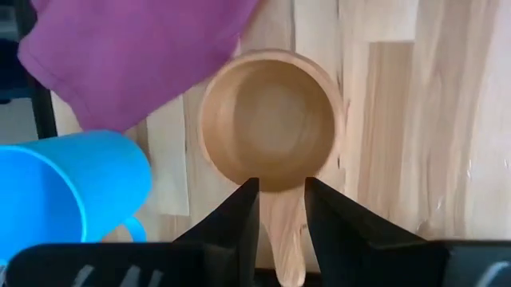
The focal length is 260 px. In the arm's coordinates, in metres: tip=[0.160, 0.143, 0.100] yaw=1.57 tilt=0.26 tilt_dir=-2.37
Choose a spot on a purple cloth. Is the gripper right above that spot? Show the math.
Purple cloth: at (120, 55)
Spot straight below the gripper: (296, 147)
Gap right in the image ~ -0.149 m
Gap up in the image ~ 0.072 m
Image right, in the arm's axes = (cos(yaw), sin(yaw)) = (cos(1.57), sin(1.57)) = (0.001, 1.000)
Image up, in the arm's axes = (-sin(yaw), cos(yaw)) = (-1.000, 0.001)
Move = gap right * image right + gap up * image up = -0.149 * (0.001, 1.000) + 0.072 * (-1.000, 0.001) = (-0.072, -0.149) m
Goal = tip + move = (0.160, 0.143) + (-0.072, -0.149) = (0.088, -0.006) m
Length of the move = sqrt((-0.072)**2 + (-0.149)**2) = 0.165 m
Lined up (within 0.02 m)? 0.165 >= 0.02, so no
